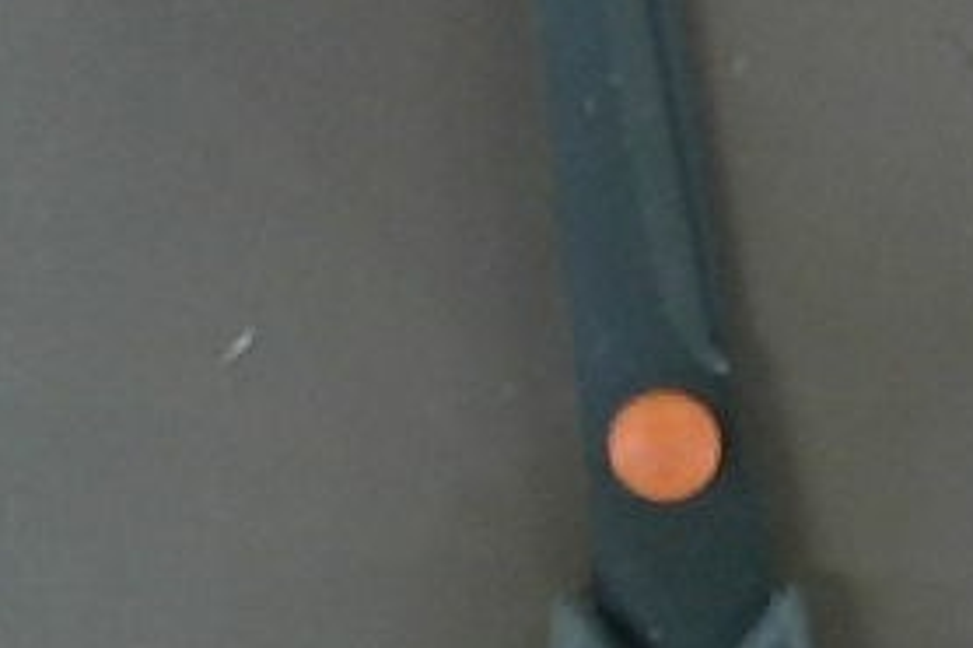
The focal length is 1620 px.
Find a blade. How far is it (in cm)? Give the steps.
Position in the image: (684, 576)
Edges: (552, 121), (695, 106)
Apparent size = sqrt((695 - 552)^2 + (121 - 106)^2) = 144 px
Actual size ≈ 1.3 cm
Depth = focal length * actual size / apparent size = 1620 * 1.3 / 144 = 14.6 cm
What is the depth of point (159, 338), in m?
0.158
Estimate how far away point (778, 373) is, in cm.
15.5
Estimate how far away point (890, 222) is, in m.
0.152
